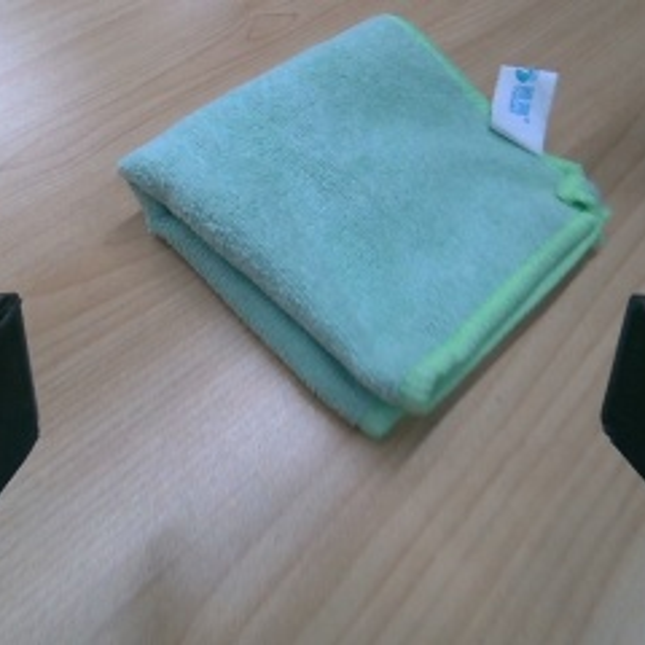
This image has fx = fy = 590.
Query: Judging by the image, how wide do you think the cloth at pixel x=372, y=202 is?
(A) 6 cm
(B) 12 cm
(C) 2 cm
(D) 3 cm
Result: B
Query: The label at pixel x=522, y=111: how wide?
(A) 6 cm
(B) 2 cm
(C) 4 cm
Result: B
